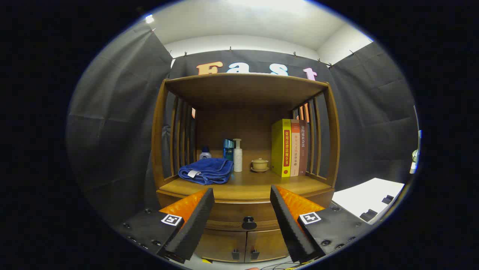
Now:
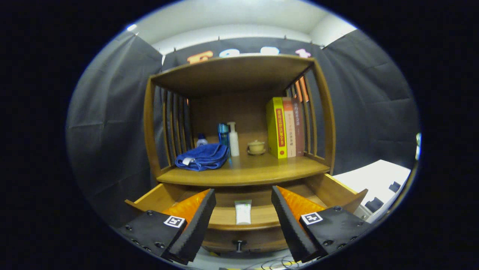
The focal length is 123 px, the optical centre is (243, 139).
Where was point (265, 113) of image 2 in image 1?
[270, 132]
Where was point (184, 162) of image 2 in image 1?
[189, 174]
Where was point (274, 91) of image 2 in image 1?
[282, 111]
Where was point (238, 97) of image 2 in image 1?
[246, 113]
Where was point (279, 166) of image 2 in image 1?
[284, 185]
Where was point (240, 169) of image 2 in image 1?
[243, 185]
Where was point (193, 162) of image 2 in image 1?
[199, 175]
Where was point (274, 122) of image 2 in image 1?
[280, 143]
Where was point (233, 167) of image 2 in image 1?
[236, 183]
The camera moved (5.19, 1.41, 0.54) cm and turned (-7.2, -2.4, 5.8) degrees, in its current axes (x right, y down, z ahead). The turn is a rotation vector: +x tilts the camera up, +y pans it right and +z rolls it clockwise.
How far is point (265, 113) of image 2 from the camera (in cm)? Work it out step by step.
Match in image 1: (270, 132)
Lens distortion: too large to triangulate
Estimated depth ≈ 65.5 cm
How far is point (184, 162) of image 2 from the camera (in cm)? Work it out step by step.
Match in image 1: (189, 174)
Lens distortion: too large to triangulate
Estimated depth ≈ 39.6 cm
